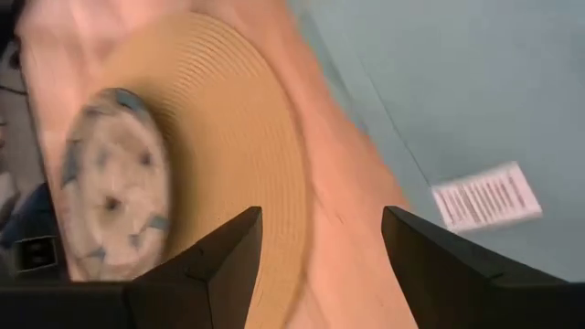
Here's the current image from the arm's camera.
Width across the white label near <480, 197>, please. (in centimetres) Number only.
2.9

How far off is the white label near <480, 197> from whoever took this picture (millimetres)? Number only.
157

